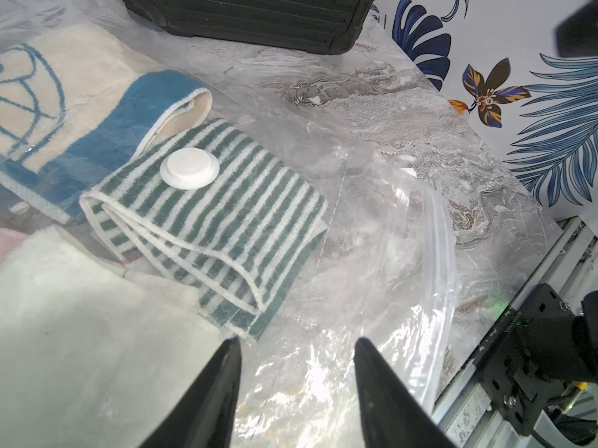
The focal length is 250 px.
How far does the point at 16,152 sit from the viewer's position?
9.29 inches

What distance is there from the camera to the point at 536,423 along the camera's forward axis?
29.5 centimetres

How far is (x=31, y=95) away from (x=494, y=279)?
58.9 centimetres

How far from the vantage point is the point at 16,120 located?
23.6 centimetres

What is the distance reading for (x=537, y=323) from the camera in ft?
1.039

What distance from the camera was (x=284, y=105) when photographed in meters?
0.384

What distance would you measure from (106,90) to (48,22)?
0.198 metres

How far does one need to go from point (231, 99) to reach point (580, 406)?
1.931 ft

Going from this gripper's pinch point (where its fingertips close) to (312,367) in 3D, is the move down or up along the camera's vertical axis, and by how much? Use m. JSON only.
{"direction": "down", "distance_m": 0.089}

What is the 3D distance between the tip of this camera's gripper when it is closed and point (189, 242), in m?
0.171

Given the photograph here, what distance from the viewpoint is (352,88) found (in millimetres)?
444

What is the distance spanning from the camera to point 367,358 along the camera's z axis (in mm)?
83

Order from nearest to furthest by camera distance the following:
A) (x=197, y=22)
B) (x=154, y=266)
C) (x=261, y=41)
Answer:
(x=154, y=266) → (x=197, y=22) → (x=261, y=41)

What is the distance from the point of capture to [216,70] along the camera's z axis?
14.73 inches

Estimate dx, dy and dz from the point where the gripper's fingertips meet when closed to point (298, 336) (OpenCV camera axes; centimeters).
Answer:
(0.0, 6.3, 16.9)

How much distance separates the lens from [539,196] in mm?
515

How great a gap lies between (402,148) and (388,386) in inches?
16.26

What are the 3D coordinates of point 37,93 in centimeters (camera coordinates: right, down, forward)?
(-25.7, -12.0, 24.1)

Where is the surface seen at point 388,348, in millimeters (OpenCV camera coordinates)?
(100, 131, 287)

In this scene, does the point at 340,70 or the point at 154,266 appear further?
the point at 340,70

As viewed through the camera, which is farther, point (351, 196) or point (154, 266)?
point (351, 196)

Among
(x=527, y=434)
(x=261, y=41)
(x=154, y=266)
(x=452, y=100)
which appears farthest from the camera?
(x=452, y=100)

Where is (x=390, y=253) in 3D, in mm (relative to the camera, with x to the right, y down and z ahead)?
(122, 36, 334)

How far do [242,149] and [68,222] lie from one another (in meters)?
0.177

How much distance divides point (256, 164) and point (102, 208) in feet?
0.489

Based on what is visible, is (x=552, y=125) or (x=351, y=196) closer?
(x=351, y=196)

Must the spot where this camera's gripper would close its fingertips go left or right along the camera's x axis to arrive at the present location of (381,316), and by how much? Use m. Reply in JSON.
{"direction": "right", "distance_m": 0.097}
